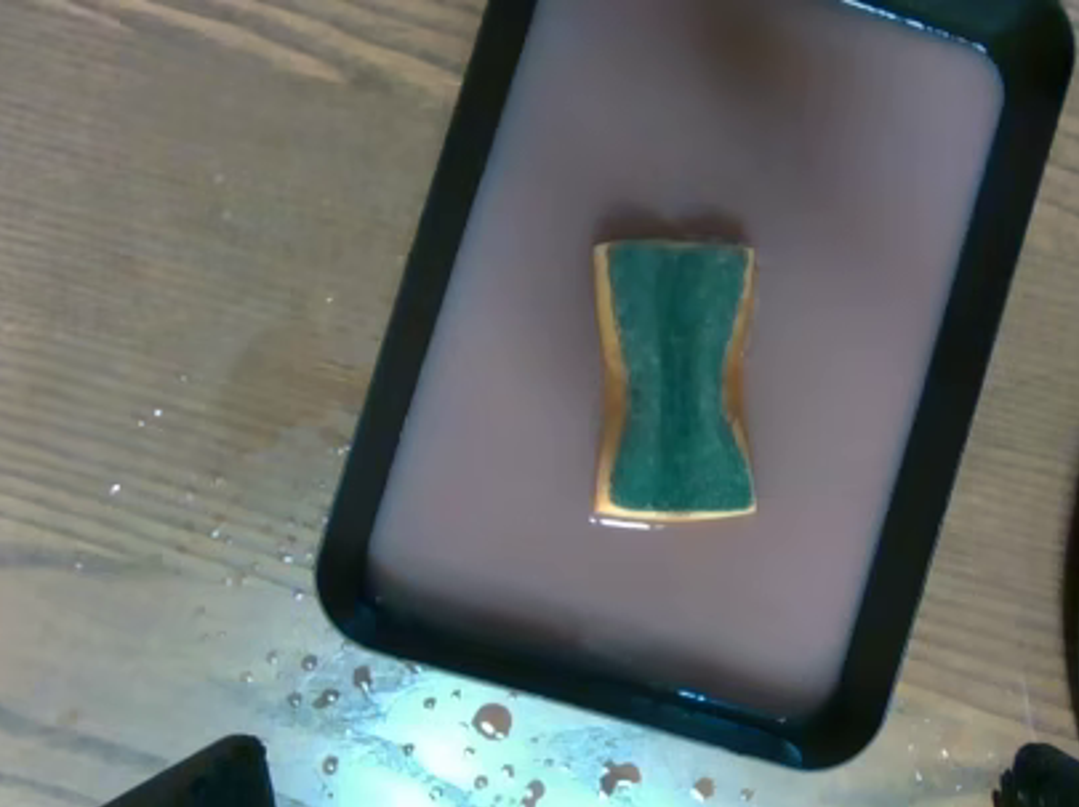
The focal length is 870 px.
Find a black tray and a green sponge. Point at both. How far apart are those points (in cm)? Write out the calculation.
Black tray: at (646, 704), depth ≈ 30.9 cm
Green sponge: at (675, 288), depth ≈ 28.4 cm
Difference in the image plane ≈ 14.3 cm
Depth difference = 30.9 - 28.4 = 2.5 cm
Straight-line distance = √(difference in the image plane² + depth difference²) = √(14.3² + 2.5²) = 14.5 cm
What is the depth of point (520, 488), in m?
0.31
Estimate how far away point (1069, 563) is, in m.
0.33
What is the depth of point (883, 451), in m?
0.32
